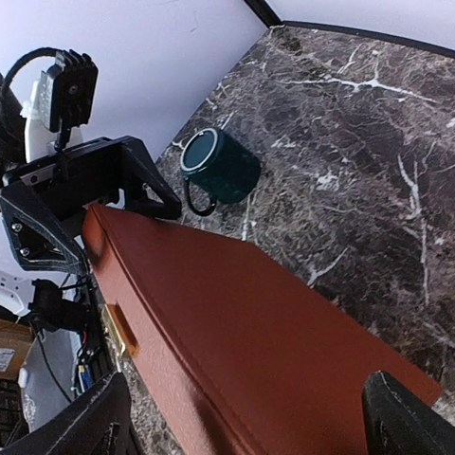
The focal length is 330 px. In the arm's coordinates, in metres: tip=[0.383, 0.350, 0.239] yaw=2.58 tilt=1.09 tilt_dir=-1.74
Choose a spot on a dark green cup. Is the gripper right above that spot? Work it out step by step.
Dark green cup: at (217, 163)
Going straight down, the gripper lands at: (275, 393)
Error right in the image ≈ -0.155 m
Error up in the image ≈ 0.275 m
Image right, in the arm's axes = (cos(yaw), sin(yaw)) = (cos(2.58), sin(2.58)) = (-0.846, 0.533)
Image up, in the arm's axes = (-sin(yaw), cos(yaw)) = (-0.533, -0.846)
Move = error right × image right + error up × image up = -0.155 × (-0.846, 0.533) + 0.275 × (-0.533, -0.846) = (-0.015, -0.315) m
Target = tip + move = (0.383, 0.350) + (-0.015, -0.315) = (0.368, 0.035) m
Length of the move = √((-0.015)² + (-0.315)²) = 0.315 m
Lined up (within 0.02 m)? 0.315 ≥ 0.02, so no
